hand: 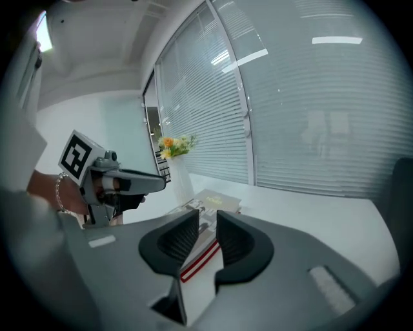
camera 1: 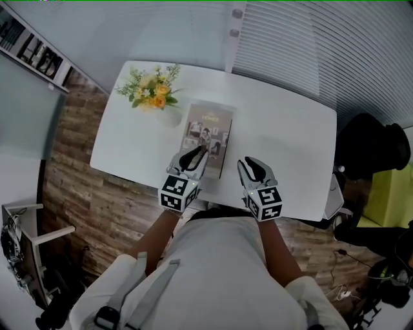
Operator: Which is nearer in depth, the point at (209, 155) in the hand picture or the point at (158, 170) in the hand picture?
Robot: point at (209, 155) in the hand picture
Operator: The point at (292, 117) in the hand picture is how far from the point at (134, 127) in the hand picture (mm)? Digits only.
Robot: 2383
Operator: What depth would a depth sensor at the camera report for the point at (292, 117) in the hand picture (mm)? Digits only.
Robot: 306
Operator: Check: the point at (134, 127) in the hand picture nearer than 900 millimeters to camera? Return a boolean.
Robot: false
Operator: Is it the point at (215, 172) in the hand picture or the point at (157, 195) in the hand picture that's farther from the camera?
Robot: point at (215, 172) in the hand picture
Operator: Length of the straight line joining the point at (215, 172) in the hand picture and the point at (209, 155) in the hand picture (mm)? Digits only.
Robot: 128
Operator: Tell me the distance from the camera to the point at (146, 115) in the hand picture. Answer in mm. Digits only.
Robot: 1827
